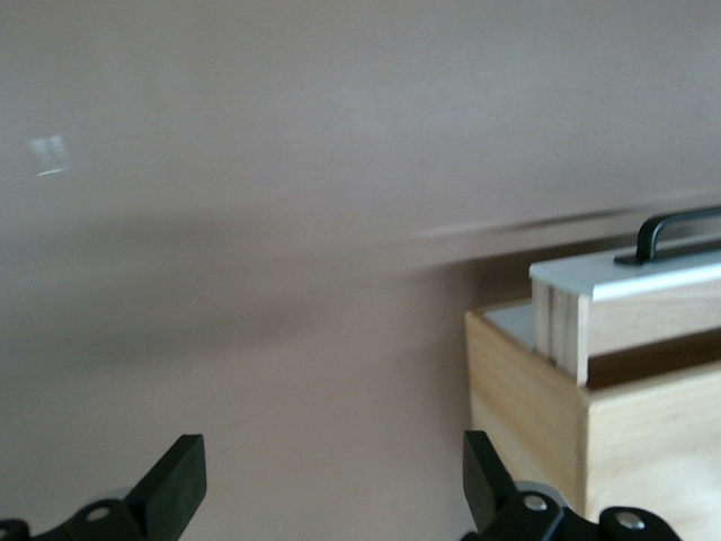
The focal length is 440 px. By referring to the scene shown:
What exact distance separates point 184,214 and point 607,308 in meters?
0.371

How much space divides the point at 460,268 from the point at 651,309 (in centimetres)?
18.6

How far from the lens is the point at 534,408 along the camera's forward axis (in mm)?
382

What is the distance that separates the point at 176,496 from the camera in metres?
0.127

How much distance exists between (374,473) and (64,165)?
457mm

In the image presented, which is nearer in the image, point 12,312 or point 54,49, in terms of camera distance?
point 54,49

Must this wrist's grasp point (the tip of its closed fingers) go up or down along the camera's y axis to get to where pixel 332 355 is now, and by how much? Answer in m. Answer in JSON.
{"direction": "down", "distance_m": 0.025}

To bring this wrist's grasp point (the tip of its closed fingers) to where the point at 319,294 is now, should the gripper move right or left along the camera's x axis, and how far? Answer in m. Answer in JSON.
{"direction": "left", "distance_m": 0.036}

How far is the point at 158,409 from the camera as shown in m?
0.447

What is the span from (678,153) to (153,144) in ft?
1.839

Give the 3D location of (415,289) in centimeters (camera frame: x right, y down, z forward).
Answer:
(5.5, 1.5, 47.4)

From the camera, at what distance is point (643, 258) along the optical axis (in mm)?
342

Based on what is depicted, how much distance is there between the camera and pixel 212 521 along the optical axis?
19.48 inches

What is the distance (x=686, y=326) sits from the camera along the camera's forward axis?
0.356 m

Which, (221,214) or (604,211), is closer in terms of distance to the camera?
(221,214)

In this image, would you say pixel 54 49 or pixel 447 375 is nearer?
pixel 54 49

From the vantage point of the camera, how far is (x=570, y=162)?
47.3 cm

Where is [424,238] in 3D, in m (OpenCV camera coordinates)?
(0.063, -0.039, 0.460)

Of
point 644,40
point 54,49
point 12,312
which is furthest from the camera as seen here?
point 644,40

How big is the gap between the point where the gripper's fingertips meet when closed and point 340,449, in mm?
370

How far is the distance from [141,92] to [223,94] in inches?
2.67

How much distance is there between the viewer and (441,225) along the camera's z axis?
1.512 feet

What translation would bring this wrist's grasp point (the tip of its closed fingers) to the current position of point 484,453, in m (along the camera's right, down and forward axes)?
(0.047, -0.008, -0.033)

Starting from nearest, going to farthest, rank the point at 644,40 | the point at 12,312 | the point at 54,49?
the point at 54,49
the point at 12,312
the point at 644,40

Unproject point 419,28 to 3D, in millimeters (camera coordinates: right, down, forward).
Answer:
(52, -230, 404)

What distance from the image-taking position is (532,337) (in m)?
0.414

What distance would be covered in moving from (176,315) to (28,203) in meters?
0.156
